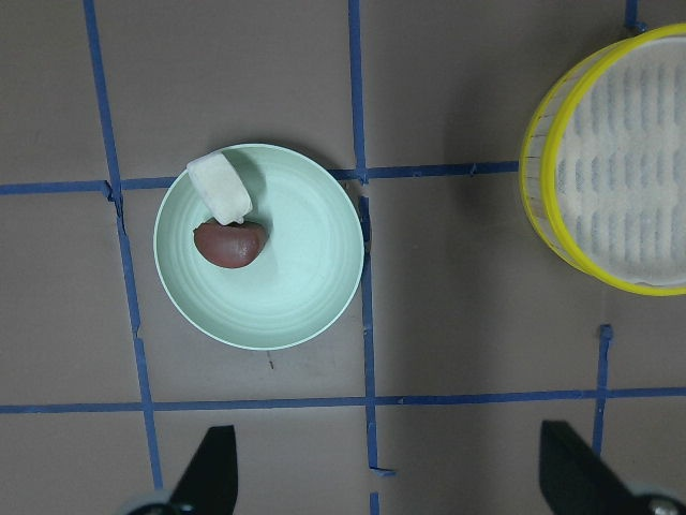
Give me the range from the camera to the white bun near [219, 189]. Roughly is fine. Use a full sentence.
The z-distance from the camera to the white bun near [219, 189] is 44cm.

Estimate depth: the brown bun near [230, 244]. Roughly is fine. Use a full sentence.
The brown bun near [230, 244] appears at a camera distance of 45cm.

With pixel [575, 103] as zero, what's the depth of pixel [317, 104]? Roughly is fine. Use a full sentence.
The extra depth of pixel [317, 104] over pixel [575, 103] is 7cm.

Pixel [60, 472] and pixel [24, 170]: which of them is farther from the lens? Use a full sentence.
Measured from the camera, the farther of pixel [60, 472] and pixel [24, 170] is pixel [60, 472].

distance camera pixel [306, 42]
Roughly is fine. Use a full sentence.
Relative to the camera, pixel [306, 42] sits at a depth of 45cm.

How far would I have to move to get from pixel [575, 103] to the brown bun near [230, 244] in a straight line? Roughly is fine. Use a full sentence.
Measured point to point, pixel [575, 103] and the brown bun near [230, 244] are 31cm apart.

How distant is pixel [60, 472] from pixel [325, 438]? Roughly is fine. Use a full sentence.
distance from pixel [325, 438] to pixel [60, 472] is roughly 30cm

